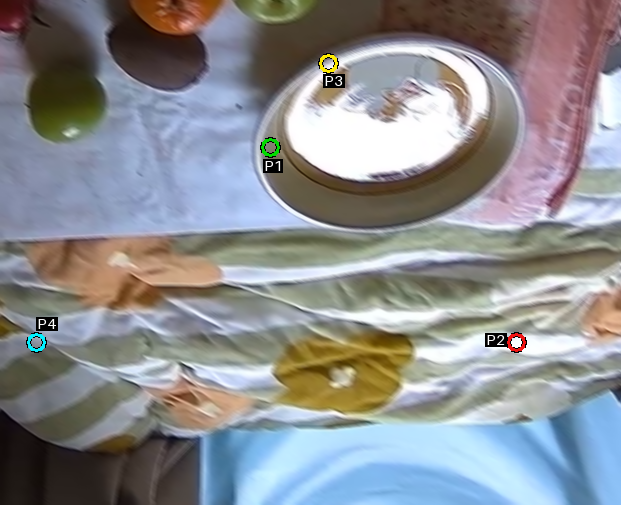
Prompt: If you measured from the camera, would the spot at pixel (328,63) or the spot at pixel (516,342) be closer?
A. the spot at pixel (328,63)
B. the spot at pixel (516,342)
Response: A

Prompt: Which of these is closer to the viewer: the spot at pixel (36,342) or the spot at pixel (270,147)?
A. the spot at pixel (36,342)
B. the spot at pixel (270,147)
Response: B

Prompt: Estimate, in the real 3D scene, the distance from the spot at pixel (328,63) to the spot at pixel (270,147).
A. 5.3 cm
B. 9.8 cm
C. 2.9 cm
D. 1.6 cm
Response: B

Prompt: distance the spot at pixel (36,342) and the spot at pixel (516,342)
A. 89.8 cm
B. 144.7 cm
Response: A

